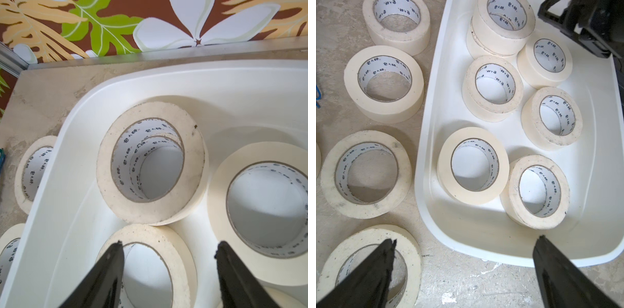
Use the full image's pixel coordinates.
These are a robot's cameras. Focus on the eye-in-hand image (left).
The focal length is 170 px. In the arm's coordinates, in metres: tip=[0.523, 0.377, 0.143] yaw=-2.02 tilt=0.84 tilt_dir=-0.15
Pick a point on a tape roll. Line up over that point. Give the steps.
Tape roll: at (157, 232)
Where the gripper would land: (200, 234)
Gap right in the picture ≈ -0.041 m
Gap up in the picture ≈ 0.002 m
Picture right, in the arm's axes = (cos(yaw), sin(yaw)) = (cos(-2.02), sin(-2.02)) = (-0.434, -0.901)
Picture up, in the arm's axes = (-sin(yaw), cos(yaw)) = (0.901, -0.434)
Move = gap right × picture right + gap up × picture up = -0.041 × (-0.434, -0.901) + 0.002 × (0.901, -0.434) = (0.020, 0.036) m
New position = tip + move = (0.523, 0.377) + (0.020, 0.036) = (0.543, 0.413) m
Length of the move = √(0.020² + 0.036²) = 0.041 m
Already lined up (within 0.02 m)? 0.041 ≥ 0.02, so no
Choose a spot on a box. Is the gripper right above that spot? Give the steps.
Box: at (69, 214)
Where the gripper would land: (200, 234)
Gap right in the picture ≈ -0.149 m
Gap up in the picture ≈ 0.019 m
Picture right, in the arm's axes = (cos(yaw), sin(yaw)) = (cos(-2.02), sin(-2.02)) = (-0.434, -0.901)
Picture up, in the arm's axes = (-sin(yaw), cos(yaw)) = (0.901, -0.434)
Move = gap right × picture right + gap up × picture up = -0.149 × (-0.434, -0.901) + 0.019 × (0.901, -0.434) = (0.082, 0.126) m
New position = tip + move = (0.523, 0.377) + (0.082, 0.126) = (0.605, 0.503) m
Length of the move = √(0.082² + 0.126²) = 0.150 m
Lined up (within 0.02 m)? 0.150 ≥ 0.02, so no
